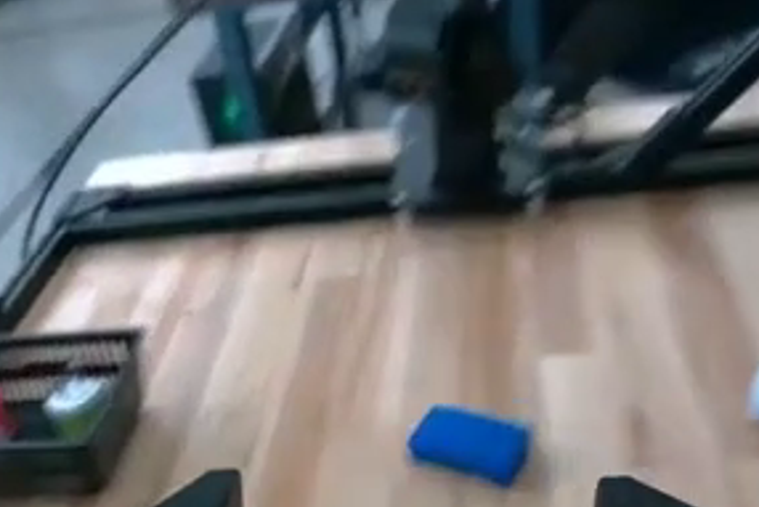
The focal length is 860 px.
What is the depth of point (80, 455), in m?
0.485
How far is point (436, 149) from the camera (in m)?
0.721
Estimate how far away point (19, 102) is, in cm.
372.6
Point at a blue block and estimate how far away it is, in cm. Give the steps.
Location: (463, 439)
Edge pixels: (419, 427), (523, 458)
Apparent size = √((523 − 419)² + (458 − 427)²) = 109 px
Physical size ≈ 6.2 cm
Distance = focal length × physical size / apparent size = 860 × 6.2 / 109 = 48.9 cm
